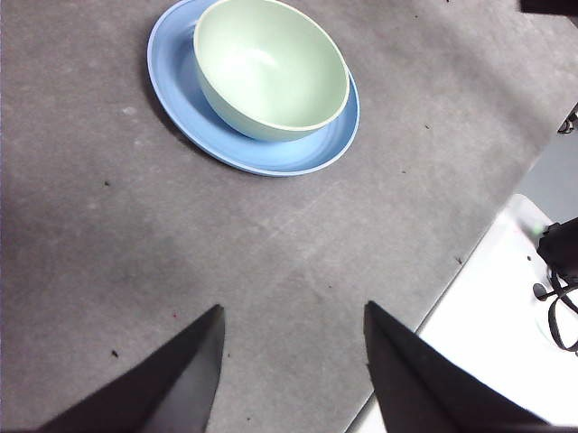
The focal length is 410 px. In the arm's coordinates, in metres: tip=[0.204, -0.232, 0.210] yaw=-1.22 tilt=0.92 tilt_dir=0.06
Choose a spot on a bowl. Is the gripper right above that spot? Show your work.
Bowl: pixel (270, 68)
Going straight down, the gripper lands at: (202, 389)
Error right in the picture ≈ 0.033 m
Error up in the picture ≈ 0.297 m
Picture right, in the arm's axes = (cos(yaw), sin(yaw)) = (cos(-1.22), sin(-1.22)) = (0.344, -0.939)
Picture up, in the arm's axes = (-sin(yaw), cos(yaw)) = (0.939, 0.344)
Move = error right × picture right + error up × picture up = 0.033 × (0.344, -0.939) + 0.297 × (0.939, 0.344) = (0.290, 0.071) m
Target = tip + move = (0.204, -0.232) + (0.290, 0.071) = (0.494, -0.161) m
Length of the move = √(0.290² + 0.071²) = 0.299 m
Lined up (within 0.02 m)? 0.299 ≥ 0.02, so no
